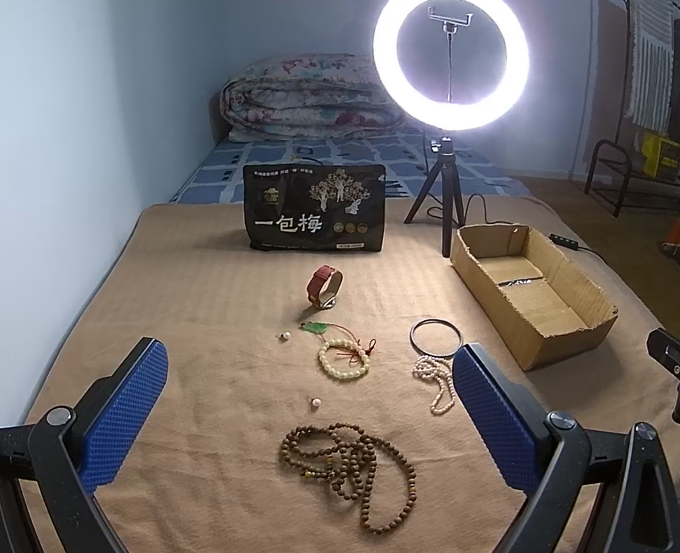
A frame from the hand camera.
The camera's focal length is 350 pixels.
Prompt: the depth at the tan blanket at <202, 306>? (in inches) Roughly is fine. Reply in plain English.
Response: Approximately 19 inches.

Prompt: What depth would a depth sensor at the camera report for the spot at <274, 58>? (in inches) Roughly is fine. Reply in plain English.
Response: That's 44 inches.

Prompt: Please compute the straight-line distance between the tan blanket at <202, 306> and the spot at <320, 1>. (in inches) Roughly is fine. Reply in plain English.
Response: roughly 61 inches

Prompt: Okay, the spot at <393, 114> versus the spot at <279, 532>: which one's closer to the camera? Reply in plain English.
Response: It's the spot at <279, 532>.

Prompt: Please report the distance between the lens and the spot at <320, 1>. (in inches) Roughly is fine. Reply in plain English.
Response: Estimated at 50 inches.

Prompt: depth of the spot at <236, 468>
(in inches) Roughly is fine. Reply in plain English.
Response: About 11 inches.

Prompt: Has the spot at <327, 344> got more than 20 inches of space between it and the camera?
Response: No

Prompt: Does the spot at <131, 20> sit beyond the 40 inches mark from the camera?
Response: No

